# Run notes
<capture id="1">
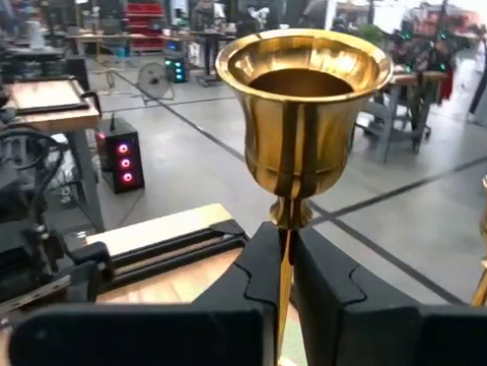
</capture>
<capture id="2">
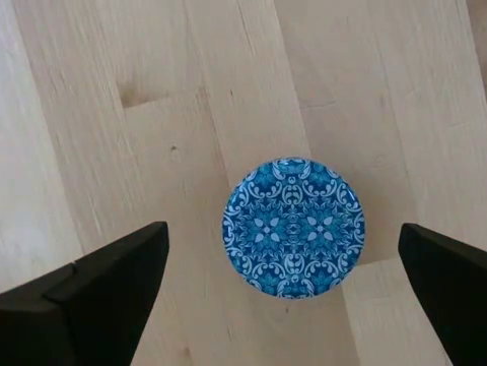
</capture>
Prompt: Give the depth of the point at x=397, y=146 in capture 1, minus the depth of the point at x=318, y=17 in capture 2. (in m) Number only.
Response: 3.55

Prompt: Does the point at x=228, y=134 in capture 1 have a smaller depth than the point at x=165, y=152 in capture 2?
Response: nope

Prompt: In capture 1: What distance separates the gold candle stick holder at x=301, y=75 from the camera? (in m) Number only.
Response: 0.09

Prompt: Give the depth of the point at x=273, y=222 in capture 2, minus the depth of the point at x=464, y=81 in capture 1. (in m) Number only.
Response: -4.31

